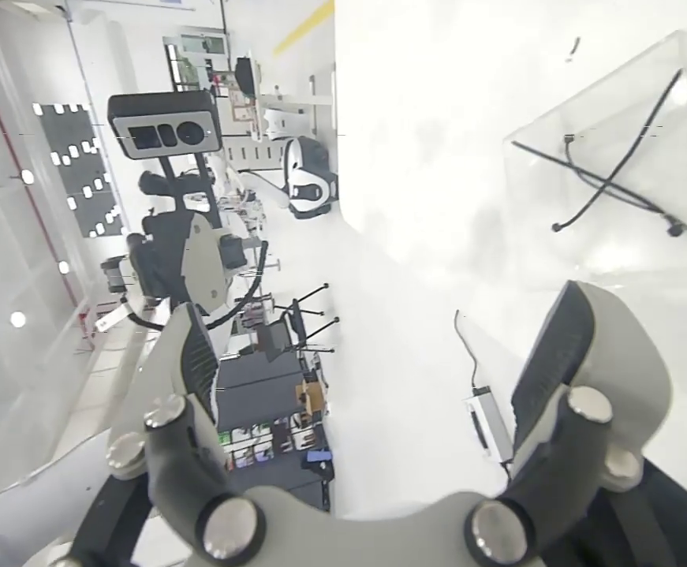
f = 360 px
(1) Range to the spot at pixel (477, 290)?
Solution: Close to 0.31 m.
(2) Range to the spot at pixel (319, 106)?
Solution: Close to 2.89 m.
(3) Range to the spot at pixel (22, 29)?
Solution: Close to 5.24 m.
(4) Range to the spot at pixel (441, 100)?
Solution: Close to 0.32 m.
